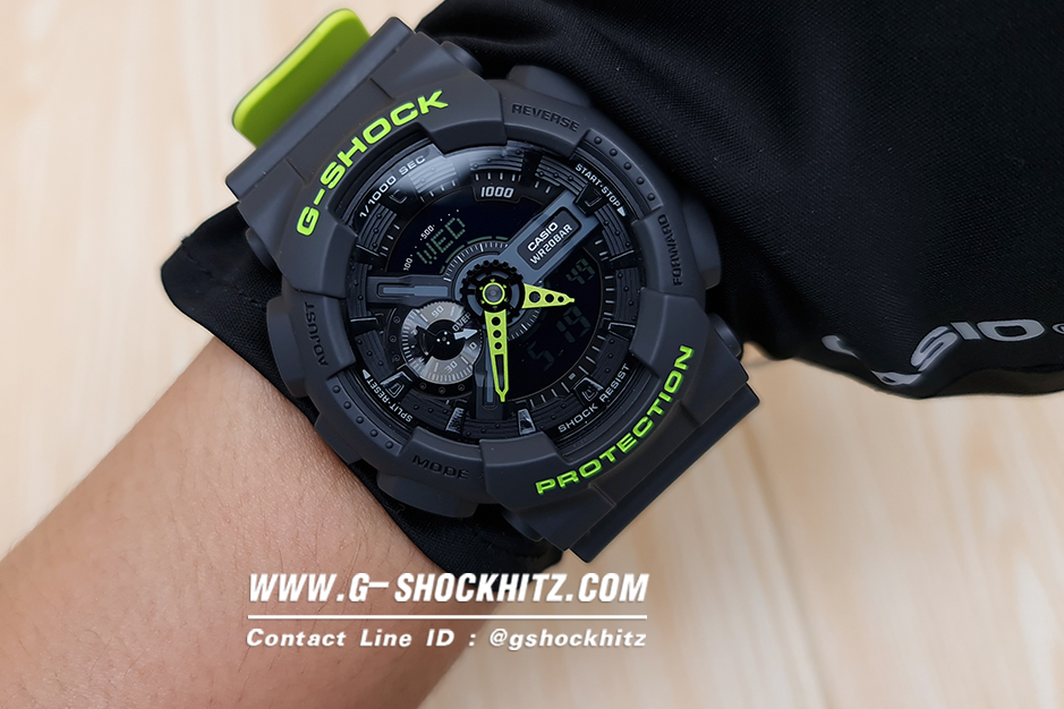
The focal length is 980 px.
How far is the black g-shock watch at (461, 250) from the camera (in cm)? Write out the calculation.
Edge pixels: (258, 83), (664, 489)
Real size ~ 8.2 cm
Size in the image = sqrt((664 - 258)**2 + (489 - 83)**2) = 574 px
Depth = focal length * real size / size in the image = 980 * 8.2 / 574 = 14.0 cm
